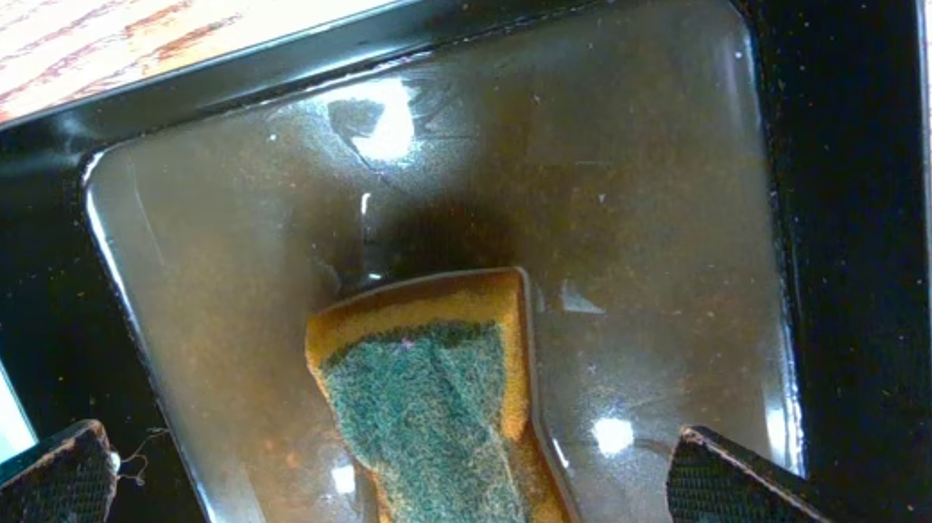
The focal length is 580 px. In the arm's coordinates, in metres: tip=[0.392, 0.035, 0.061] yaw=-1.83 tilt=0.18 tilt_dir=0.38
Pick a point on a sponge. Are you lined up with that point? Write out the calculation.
Sponge: pixel (418, 348)
Going straight down, the gripper lands at: (405, 354)
Error right in the image ≈ 0.003 m
Error up in the image ≈ 0.002 m
Image right, in the arm's axes = (cos(yaw), sin(yaw)) = (cos(-1.83), sin(-1.83)) = (-0.256, -0.967)
Image up, in the arm's axes = (-sin(yaw), cos(yaw)) = (0.967, -0.256)
Move = error right · image right + error up · image up = 0.003 · (-0.256, -0.967) + 0.002 · (0.967, -0.256) = (0.001, -0.003) m
Target = tip + move = (0.392, 0.035) + (0.001, -0.003) = (0.393, 0.032) m
Distance to move = √(0.001² + (-0.003)²) = 0.003 m
Lined up (within 0.02 m)? 0.003 < 0.02, so yes
